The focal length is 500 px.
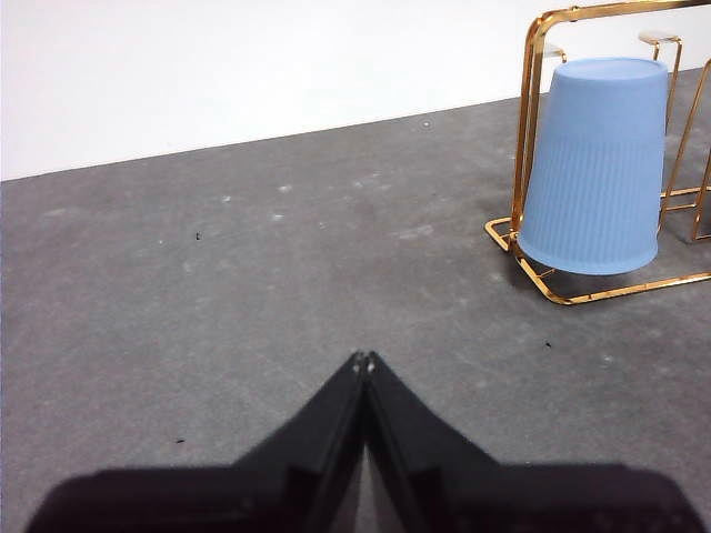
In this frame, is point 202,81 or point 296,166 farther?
point 202,81

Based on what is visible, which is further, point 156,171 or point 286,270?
point 156,171

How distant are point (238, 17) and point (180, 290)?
1.327 feet

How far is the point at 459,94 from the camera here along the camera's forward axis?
0.753 metres

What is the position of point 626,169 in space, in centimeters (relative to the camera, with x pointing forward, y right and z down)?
(26.8, 13.9, -5.2)

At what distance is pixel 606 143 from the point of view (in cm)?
26.4

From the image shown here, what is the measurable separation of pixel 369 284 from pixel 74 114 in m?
0.490

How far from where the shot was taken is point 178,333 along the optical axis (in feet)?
1.138

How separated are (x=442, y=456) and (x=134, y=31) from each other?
0.677m

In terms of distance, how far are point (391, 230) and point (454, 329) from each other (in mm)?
144

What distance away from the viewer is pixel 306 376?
303 millimetres

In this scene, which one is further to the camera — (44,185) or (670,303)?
(44,185)

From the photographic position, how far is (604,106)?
0.256 m

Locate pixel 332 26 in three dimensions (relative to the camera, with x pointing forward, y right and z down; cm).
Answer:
(66.1, -4.0, -31.5)

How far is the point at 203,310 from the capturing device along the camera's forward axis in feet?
1.206

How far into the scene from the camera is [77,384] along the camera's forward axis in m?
0.313

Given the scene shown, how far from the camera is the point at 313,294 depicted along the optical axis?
1.225ft
